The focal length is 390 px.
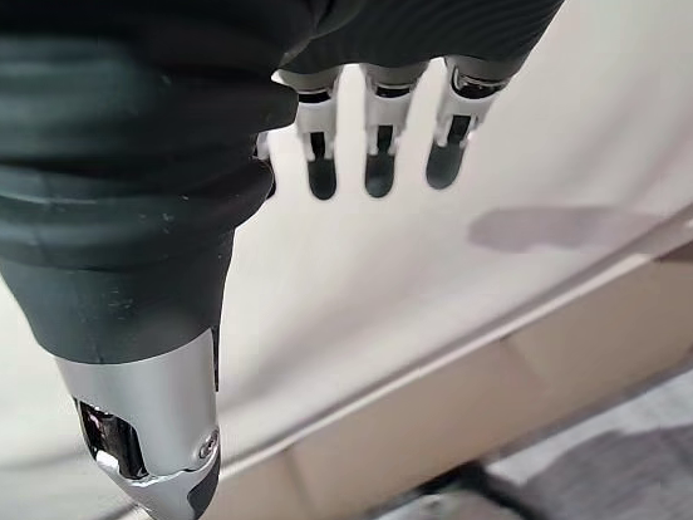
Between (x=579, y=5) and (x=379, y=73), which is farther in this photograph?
(x=579, y=5)

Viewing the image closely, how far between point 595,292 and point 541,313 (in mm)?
47

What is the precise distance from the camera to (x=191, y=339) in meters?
0.058

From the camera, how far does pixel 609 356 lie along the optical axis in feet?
1.081

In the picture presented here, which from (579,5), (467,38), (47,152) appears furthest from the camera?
(579,5)

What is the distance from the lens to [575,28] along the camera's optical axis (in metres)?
0.218

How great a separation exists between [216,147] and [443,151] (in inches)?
5.38

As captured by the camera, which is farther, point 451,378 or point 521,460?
point 521,460

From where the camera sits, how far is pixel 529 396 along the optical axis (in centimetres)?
33.0

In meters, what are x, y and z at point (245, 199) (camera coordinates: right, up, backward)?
(-0.015, 0.009, -0.060)

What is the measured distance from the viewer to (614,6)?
21.7cm

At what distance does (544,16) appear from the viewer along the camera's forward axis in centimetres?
10.0

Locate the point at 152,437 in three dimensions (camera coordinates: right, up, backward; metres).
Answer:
(-0.030, -0.028, -0.058)

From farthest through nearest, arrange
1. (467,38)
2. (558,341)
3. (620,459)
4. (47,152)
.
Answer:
1. (620,459)
2. (558,341)
3. (467,38)
4. (47,152)

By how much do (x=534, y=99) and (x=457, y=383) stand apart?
0.705ft

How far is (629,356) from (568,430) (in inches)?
8.86

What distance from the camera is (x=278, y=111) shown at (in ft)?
0.216

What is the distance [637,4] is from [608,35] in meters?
0.021

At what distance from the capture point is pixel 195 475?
0.065 m

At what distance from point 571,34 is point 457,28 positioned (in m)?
0.160

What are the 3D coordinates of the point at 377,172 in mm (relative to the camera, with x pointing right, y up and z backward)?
(13, 36, -170)

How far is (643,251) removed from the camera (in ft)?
1.002

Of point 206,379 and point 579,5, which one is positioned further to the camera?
point 579,5
